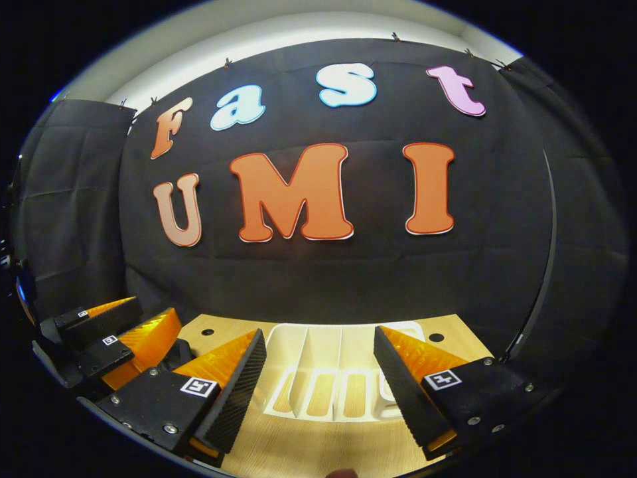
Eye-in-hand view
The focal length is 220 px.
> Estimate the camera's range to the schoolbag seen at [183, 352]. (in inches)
17.1 inches
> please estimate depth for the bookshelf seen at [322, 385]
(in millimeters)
399 millimeters
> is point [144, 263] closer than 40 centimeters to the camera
no
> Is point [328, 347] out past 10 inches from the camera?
yes
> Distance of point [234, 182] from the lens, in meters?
0.596 meters
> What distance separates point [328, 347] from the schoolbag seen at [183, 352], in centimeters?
41.7 centimeters
